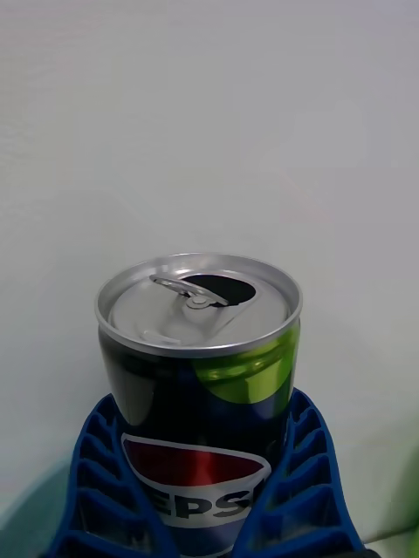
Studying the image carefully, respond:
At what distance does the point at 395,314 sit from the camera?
0.227 meters

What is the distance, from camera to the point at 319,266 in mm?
199

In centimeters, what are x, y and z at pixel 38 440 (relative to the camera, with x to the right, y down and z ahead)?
(-10.6, 10.0, 21.3)

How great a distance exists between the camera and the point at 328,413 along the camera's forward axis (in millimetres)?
260

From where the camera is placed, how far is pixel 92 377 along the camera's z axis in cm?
20.3

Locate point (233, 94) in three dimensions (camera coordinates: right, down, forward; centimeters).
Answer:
(1.1, -8.4, 15.4)

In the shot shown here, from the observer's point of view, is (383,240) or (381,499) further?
(381,499)

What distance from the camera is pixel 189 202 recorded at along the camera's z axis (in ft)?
0.558

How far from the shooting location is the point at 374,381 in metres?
0.253

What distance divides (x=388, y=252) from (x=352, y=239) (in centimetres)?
2.8

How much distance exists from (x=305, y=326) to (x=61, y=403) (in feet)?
0.518

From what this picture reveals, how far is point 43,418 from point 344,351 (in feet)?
0.652

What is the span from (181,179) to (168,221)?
2.1 cm

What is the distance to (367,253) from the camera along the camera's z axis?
0.661 ft

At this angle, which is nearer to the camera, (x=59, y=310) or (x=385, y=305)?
(x=59, y=310)

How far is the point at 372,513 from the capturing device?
1.123ft

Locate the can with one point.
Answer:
[199, 383]

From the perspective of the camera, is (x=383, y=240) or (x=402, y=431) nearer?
(x=383, y=240)
